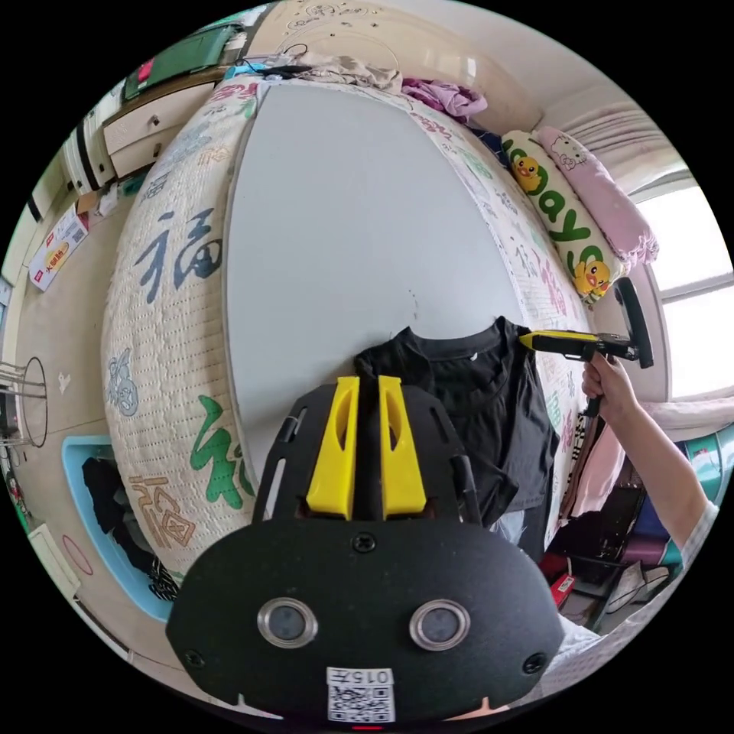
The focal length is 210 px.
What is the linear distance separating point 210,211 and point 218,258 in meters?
0.075

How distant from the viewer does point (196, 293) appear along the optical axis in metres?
0.152

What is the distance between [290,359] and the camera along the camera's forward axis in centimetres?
16.4

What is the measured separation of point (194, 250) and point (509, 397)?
0.430 m

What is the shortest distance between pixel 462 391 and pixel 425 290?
0.123 m

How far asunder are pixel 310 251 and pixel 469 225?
0.313 metres

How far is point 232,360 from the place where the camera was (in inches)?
5.72

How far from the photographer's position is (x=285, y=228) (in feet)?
0.567

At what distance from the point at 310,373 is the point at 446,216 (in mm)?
331

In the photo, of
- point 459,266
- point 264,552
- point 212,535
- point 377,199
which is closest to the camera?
point 264,552

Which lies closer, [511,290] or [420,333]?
[420,333]

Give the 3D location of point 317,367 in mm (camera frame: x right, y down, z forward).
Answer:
(-44, -6, 173)

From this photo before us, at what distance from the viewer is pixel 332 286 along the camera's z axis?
0.613 feet

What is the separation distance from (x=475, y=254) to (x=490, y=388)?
22.1 centimetres

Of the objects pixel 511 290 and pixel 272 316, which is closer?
pixel 272 316

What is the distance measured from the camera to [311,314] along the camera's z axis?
175mm

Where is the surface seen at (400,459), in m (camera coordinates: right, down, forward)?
(0.011, 0.031, 0.074)

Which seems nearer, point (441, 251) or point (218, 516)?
point (218, 516)

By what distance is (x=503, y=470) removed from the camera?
24.7 cm

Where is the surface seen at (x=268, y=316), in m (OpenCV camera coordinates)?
(-0.083, -0.048, 0.160)

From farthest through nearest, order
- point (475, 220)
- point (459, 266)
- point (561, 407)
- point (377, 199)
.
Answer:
point (561, 407), point (475, 220), point (459, 266), point (377, 199)

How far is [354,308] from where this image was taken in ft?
0.632

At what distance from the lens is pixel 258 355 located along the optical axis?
0.154m
